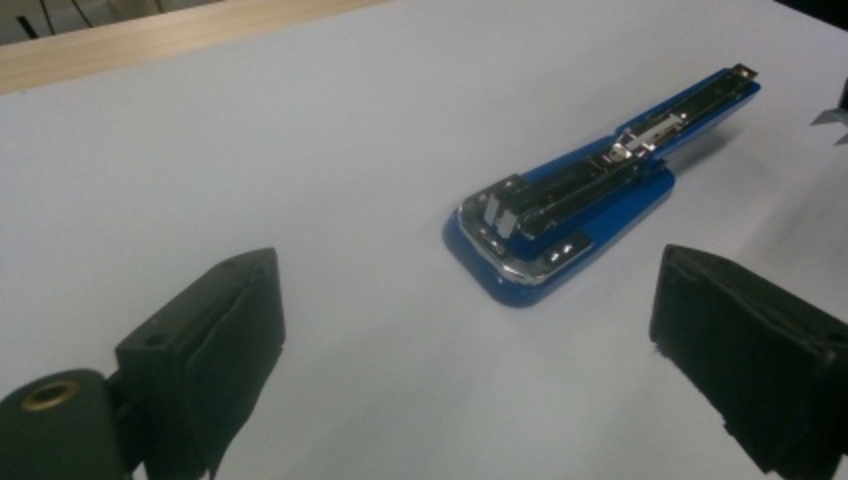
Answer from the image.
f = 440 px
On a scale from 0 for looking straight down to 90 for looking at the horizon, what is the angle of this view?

38 deg

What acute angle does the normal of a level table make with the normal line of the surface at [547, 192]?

13 deg

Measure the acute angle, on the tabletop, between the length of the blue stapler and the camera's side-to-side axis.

39 deg

